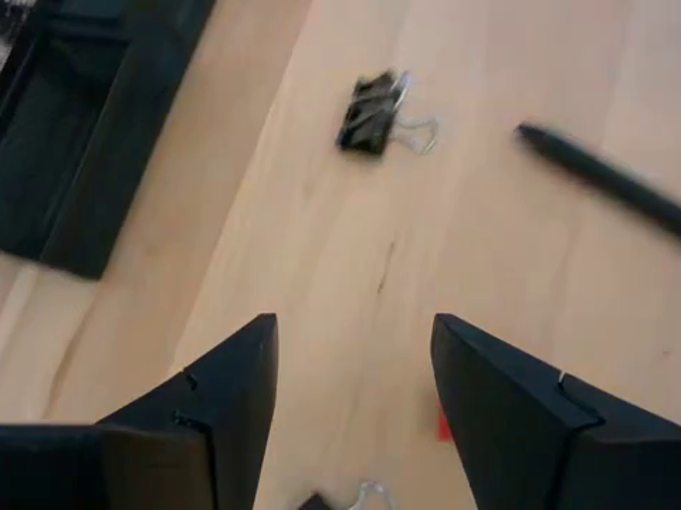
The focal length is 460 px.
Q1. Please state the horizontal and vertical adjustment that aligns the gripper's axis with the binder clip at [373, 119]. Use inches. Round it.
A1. 1 in right, 2 in up

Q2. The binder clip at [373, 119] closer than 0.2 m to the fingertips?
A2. yes

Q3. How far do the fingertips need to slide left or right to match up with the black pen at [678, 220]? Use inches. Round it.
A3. 5 in right

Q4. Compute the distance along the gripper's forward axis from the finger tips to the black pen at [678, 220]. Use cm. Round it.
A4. about 7 cm

